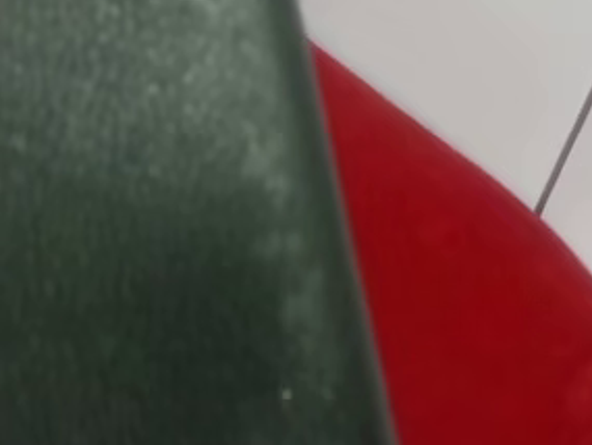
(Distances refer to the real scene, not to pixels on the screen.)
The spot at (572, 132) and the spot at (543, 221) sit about 4 cm from each other.
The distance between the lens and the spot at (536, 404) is 38 cm.
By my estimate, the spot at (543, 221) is 43 cm from the camera.
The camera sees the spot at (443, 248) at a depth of 41 cm.
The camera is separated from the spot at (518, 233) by 42 cm.
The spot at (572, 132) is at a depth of 40 cm.
